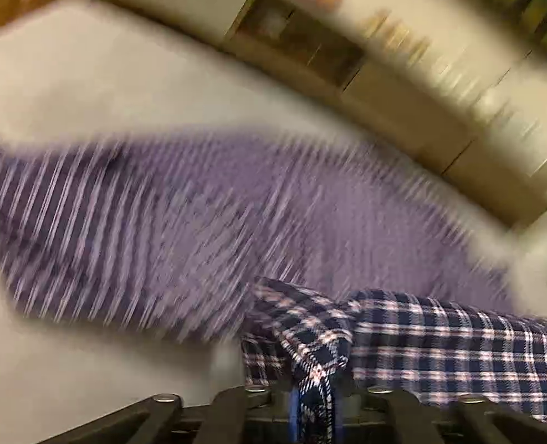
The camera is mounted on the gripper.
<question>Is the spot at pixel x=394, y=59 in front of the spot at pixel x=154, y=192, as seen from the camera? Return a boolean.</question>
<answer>false</answer>
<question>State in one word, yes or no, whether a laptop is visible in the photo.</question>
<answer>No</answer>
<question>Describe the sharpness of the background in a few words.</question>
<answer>blurry, with motion blur</answer>
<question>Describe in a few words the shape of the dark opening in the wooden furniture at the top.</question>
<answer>roughly rectangular</answer>
